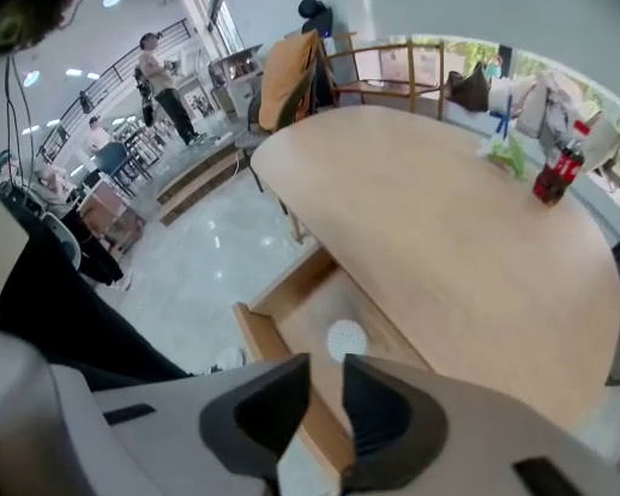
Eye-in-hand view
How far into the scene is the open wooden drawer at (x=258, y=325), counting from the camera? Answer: Approx. 31.0 centimetres.
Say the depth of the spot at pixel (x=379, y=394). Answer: Approx. 6.0 centimetres.
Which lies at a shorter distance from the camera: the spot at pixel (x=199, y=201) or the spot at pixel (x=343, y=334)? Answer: The spot at pixel (x=343, y=334).
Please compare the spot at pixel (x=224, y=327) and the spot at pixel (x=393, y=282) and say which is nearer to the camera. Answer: The spot at pixel (x=393, y=282).
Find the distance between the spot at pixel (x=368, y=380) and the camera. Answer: Approx. 6.8 centimetres.
